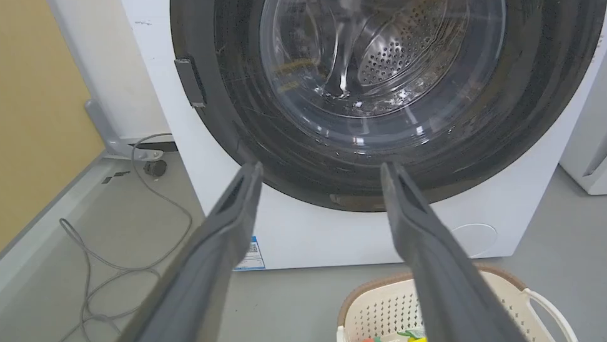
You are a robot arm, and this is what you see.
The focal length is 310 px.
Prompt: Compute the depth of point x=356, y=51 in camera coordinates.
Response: 416 millimeters

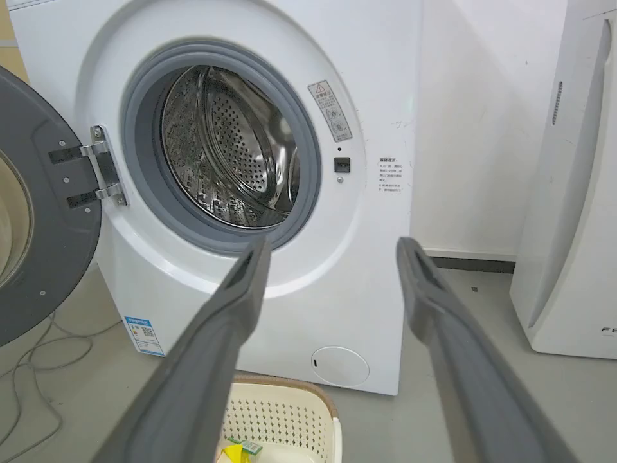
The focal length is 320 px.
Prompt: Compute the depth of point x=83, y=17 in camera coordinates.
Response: 446 millimeters

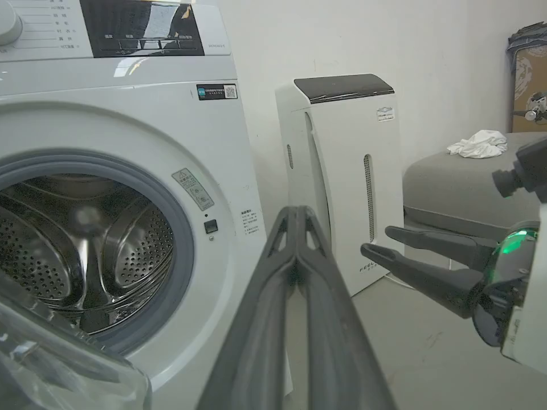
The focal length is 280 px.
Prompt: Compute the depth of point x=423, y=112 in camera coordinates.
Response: 1403 millimeters

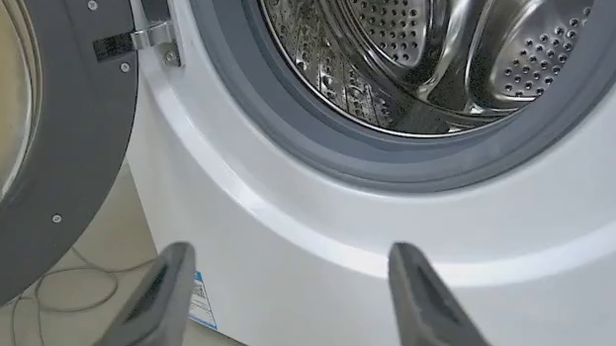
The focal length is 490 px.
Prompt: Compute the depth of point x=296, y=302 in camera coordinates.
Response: 530 millimeters

